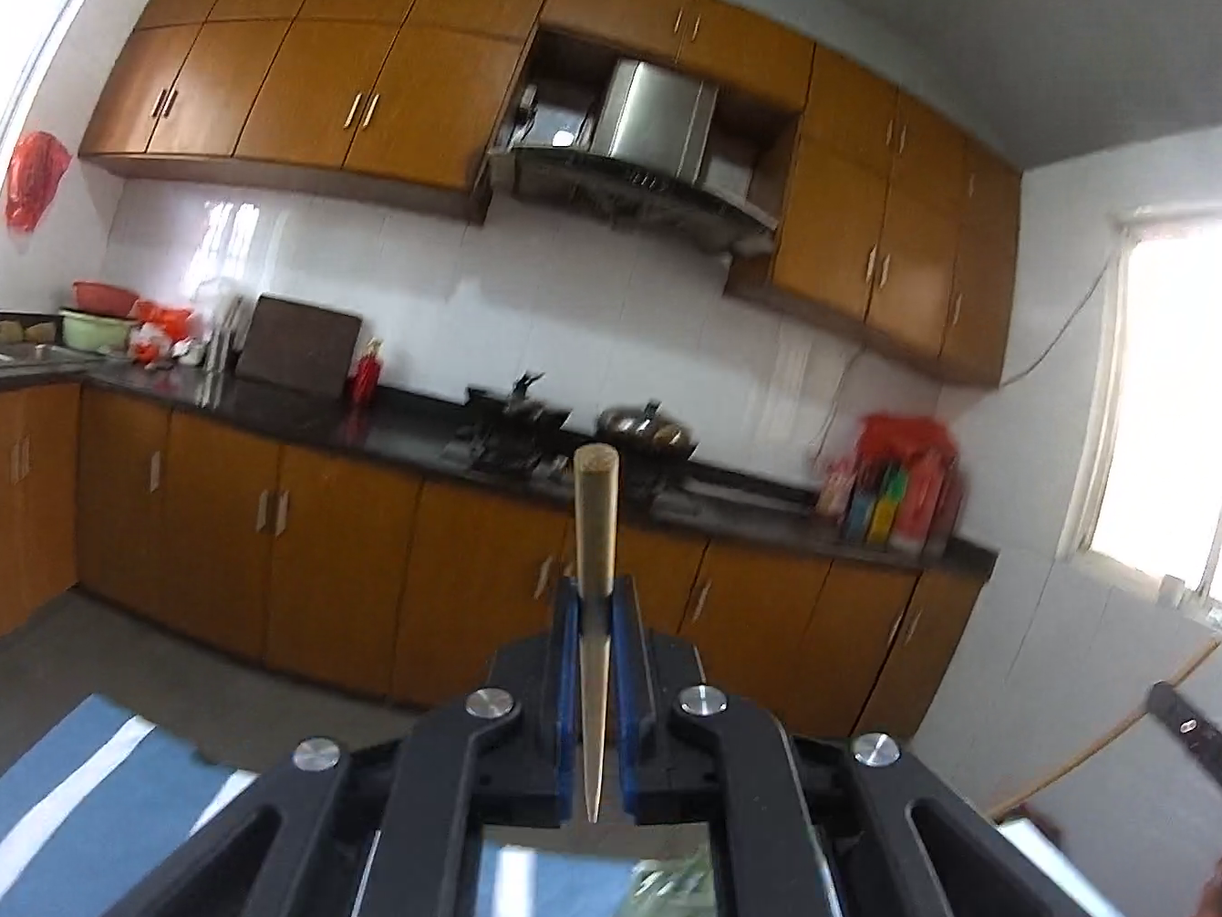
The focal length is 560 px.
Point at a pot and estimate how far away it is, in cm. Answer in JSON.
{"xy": [644, 432], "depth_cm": 156.9}
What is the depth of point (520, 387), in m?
1.522
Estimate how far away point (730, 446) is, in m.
2.005
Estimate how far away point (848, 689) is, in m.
1.612
